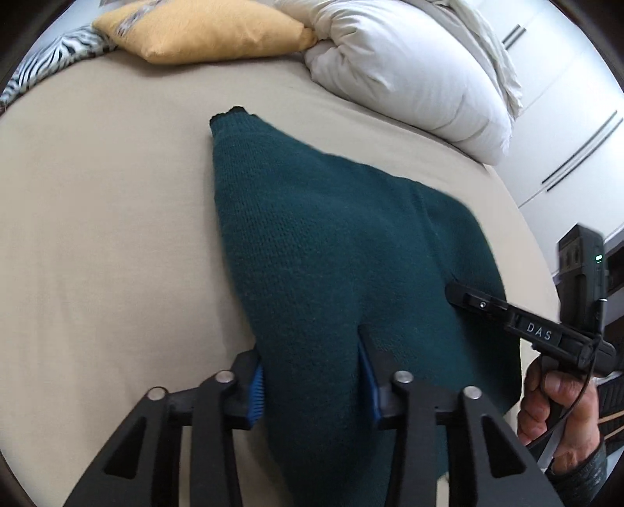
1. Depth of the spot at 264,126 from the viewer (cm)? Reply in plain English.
The camera is separated from the spot at 264,126 by 15.6 centimeters.
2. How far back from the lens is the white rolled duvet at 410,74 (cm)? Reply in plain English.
The distance from the camera to the white rolled duvet at 410,74 is 23.7 centimeters.
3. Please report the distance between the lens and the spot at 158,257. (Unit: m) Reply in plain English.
The camera is separated from the spot at 158,257 by 0.110 meters.
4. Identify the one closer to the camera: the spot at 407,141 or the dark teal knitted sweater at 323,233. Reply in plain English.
Between the spot at 407,141 and the dark teal knitted sweater at 323,233, the one closer to the camera is the dark teal knitted sweater at 323,233.
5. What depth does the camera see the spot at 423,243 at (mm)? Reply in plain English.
The camera sees the spot at 423,243 at a depth of 179 millimeters.
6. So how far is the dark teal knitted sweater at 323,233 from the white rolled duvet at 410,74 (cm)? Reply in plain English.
The distance separating the dark teal knitted sweater at 323,233 and the white rolled duvet at 410,74 is roughly 32.2 centimeters.
